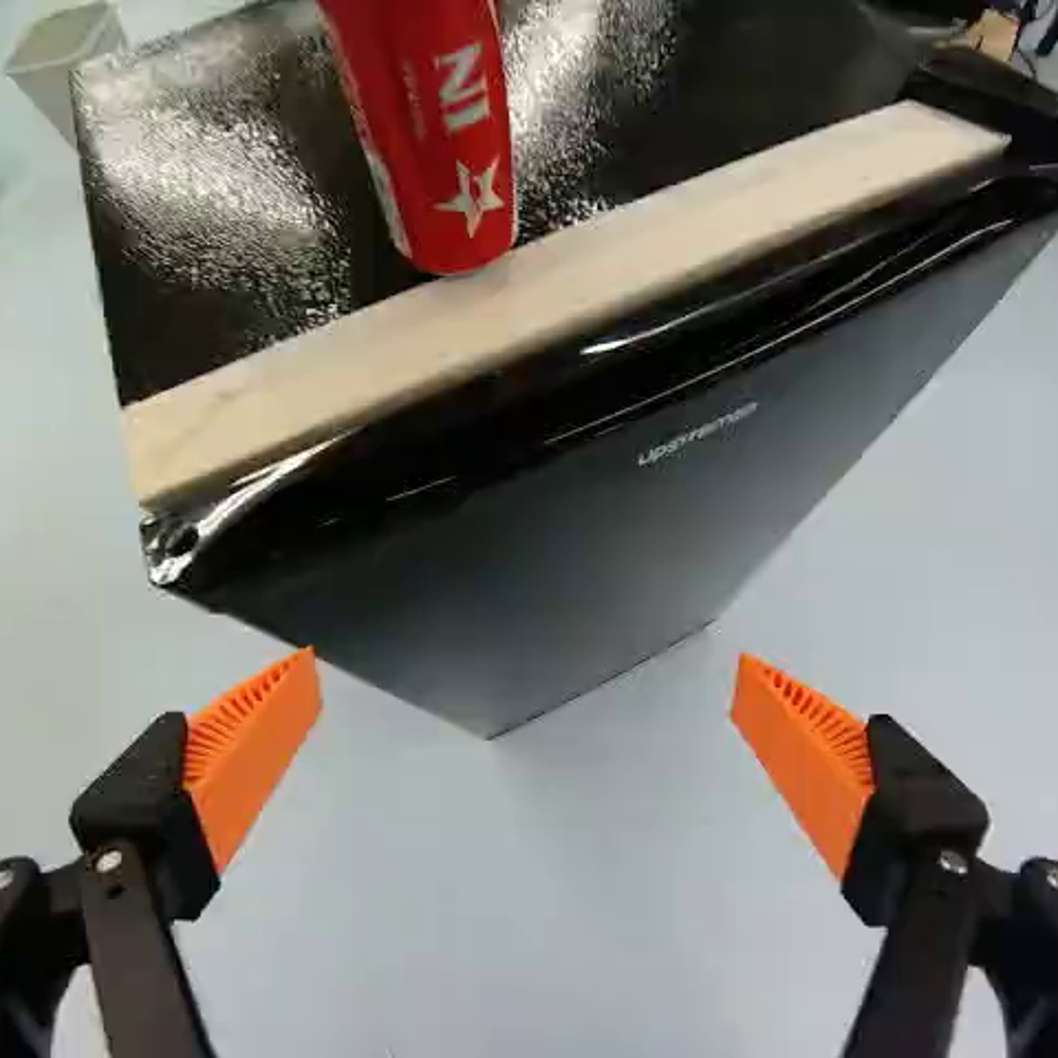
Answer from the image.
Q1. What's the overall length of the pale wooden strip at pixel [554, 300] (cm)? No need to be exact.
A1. 43 centimeters

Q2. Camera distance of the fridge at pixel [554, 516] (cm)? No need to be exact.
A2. 28 centimeters

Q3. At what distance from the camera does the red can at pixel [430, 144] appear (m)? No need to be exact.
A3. 0.19 meters

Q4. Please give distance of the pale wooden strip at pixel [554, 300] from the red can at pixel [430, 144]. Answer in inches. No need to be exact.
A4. 3 inches

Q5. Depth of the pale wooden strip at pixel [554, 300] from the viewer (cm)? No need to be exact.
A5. 23 centimeters

